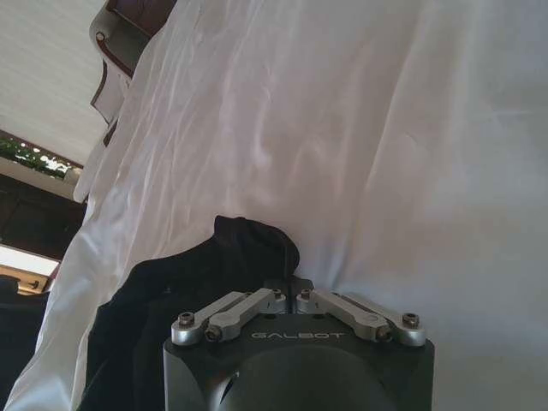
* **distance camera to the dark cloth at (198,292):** 28.1 cm
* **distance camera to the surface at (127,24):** 265.2 cm
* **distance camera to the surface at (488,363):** 12.4 cm
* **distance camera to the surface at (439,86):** 19.1 cm
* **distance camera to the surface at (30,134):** 369.7 cm
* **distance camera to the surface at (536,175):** 13.6 cm
